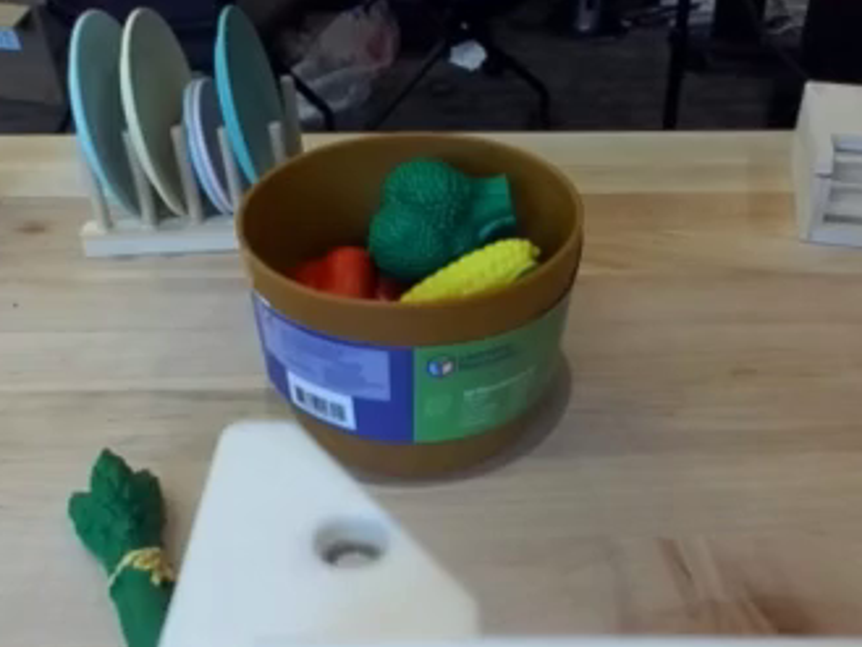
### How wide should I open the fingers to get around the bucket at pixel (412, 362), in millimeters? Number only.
120

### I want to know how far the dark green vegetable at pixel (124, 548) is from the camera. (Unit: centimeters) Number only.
34.4

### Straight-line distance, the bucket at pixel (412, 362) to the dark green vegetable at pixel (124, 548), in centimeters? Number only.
12.3

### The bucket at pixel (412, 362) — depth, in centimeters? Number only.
34.8

